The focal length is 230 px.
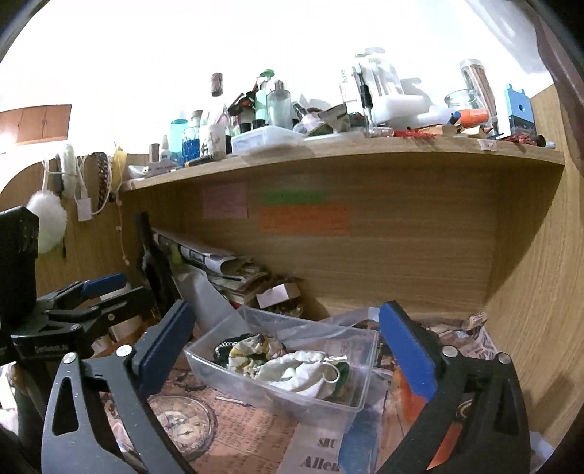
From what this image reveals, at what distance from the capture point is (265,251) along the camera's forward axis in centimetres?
53.3

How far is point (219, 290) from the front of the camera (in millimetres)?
454

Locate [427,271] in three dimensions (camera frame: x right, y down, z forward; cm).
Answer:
(28.4, 6.0, 38.5)

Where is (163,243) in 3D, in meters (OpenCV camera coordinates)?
(-0.294, 0.005, 0.481)

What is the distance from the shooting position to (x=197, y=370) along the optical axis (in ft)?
0.951

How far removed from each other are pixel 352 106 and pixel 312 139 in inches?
8.11

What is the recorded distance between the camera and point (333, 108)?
0.592 ft

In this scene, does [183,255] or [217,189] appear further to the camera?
[217,189]

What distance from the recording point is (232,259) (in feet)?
1.569

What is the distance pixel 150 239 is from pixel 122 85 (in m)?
0.764

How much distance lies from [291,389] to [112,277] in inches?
9.60

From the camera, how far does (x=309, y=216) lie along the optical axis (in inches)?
18.35

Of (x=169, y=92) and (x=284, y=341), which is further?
(x=169, y=92)

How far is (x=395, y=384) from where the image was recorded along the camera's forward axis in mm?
278

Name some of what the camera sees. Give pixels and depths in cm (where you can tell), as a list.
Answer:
- wooden side wall [529, 292]
- white pouch [296, 372]: 25.0 cm

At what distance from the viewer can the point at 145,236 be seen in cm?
38.5

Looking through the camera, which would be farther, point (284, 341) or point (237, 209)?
point (237, 209)

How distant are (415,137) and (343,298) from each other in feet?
1.248
